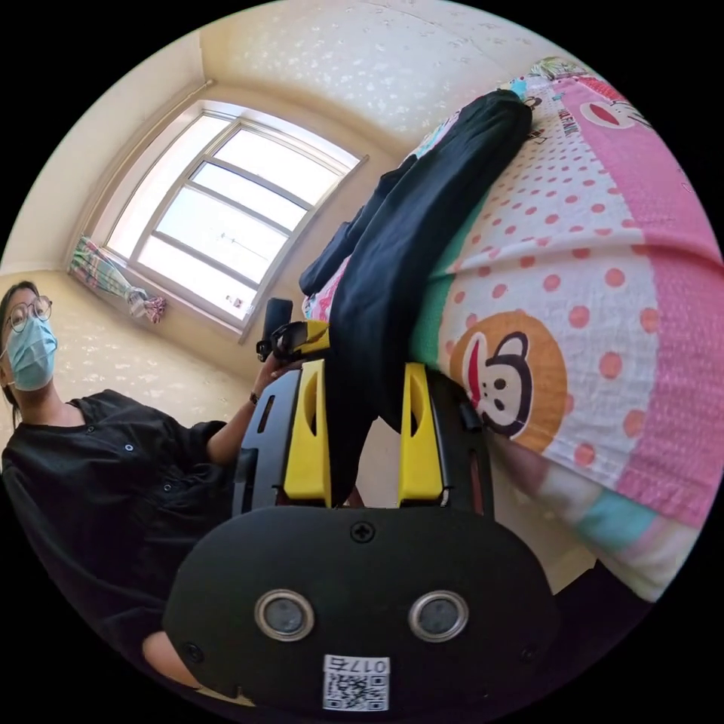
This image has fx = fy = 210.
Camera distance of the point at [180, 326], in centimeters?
About 127.9 centimeters.
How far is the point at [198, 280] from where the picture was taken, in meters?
About 1.362 meters.
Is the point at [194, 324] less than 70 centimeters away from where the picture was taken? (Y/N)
N.
